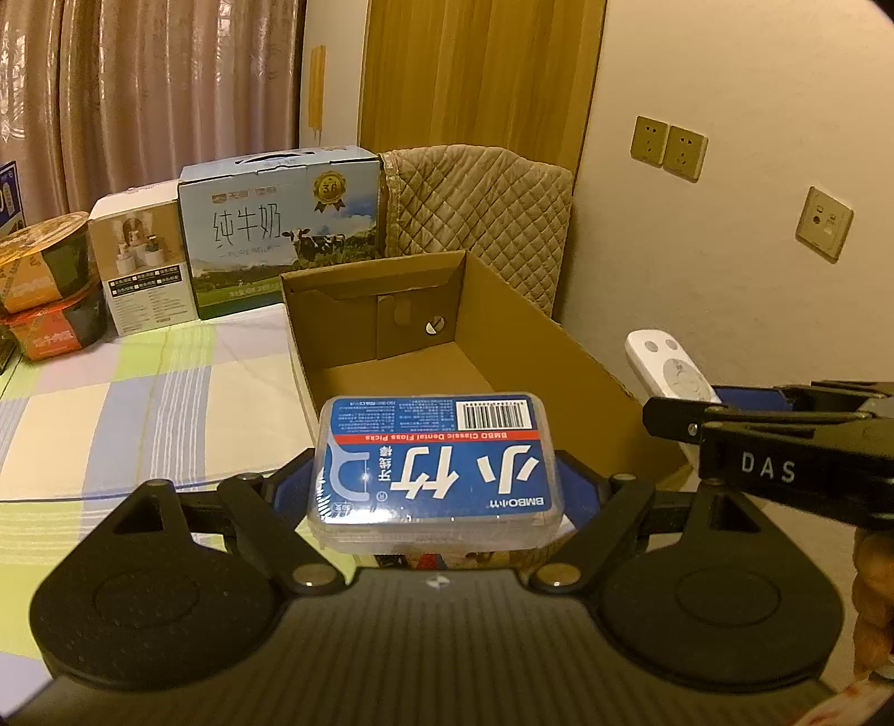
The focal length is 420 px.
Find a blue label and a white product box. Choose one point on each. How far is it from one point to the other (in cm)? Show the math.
Blue label: pixel (436, 460), depth ≈ 12.9 cm
White product box: pixel (140, 263), depth ≈ 43.1 cm
Gap across the image ≈ 41.2 cm
Depth gap = 43.1 - 12.9 = 30.2 cm
Straight-line distance = sqrt(gap across the image^2 + depth gap^2) = sqrt(41.2^2 + 30.2^2) = 51.1 cm
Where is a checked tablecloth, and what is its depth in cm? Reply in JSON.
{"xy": [111, 402], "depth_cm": 37.6}
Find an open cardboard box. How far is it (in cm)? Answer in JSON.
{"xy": [502, 313], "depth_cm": 41.9}
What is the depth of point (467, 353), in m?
0.507
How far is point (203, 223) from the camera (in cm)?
44.5
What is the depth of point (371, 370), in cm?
47.4
